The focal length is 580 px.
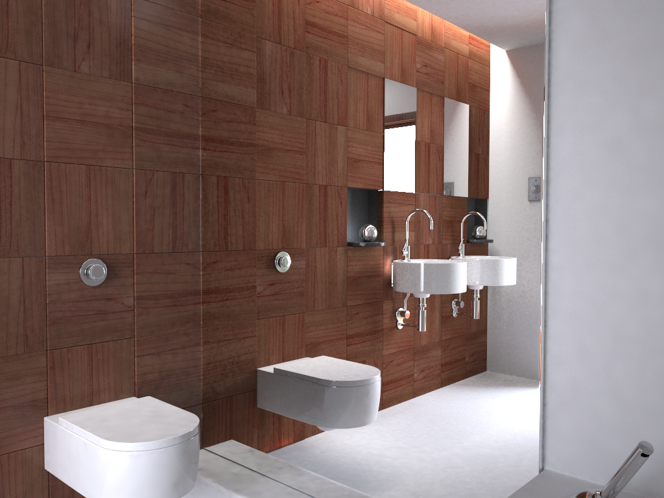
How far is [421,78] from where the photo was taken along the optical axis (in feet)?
5.35

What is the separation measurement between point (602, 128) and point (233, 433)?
170 centimetres

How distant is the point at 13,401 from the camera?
6.14ft

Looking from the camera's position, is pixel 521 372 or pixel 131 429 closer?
pixel 521 372

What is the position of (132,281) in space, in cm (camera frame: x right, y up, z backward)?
(-75, -12, -216)

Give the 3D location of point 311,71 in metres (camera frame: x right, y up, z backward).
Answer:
(-0.07, 0.59, -1.92)

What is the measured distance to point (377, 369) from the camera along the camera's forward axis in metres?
1.76

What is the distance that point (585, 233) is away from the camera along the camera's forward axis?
1355 mm

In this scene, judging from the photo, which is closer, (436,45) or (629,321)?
(629,321)

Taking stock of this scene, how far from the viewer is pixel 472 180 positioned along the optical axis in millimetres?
1530

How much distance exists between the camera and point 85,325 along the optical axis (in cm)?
203

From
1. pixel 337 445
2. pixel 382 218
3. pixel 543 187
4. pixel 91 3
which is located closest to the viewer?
pixel 543 187

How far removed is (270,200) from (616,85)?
118 cm

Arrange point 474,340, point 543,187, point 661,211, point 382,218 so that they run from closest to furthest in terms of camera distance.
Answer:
point 661,211
point 543,187
point 474,340
point 382,218

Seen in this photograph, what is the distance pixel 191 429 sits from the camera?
5.75ft

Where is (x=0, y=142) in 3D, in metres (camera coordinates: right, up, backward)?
(-1.05, 0.34, -1.83)

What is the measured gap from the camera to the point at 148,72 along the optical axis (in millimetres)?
2183

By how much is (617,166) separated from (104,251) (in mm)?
1675

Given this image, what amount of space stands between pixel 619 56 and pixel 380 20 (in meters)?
0.71

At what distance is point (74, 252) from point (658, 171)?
1.78 meters

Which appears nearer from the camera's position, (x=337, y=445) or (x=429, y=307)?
(x=429, y=307)

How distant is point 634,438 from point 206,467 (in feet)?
5.07

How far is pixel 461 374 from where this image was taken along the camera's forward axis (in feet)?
5.14
